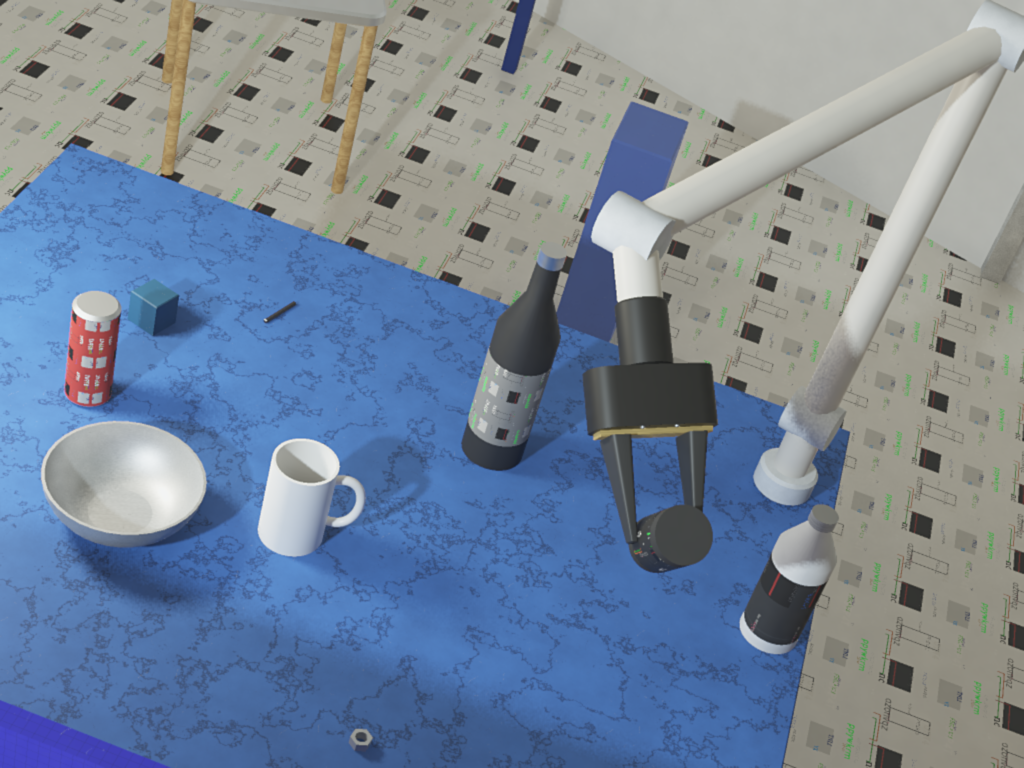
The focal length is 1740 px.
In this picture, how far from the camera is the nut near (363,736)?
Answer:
Its depth is about 172 centimetres.
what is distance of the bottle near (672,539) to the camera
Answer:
That's 158 centimetres.
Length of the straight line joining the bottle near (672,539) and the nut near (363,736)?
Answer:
About 39 centimetres.
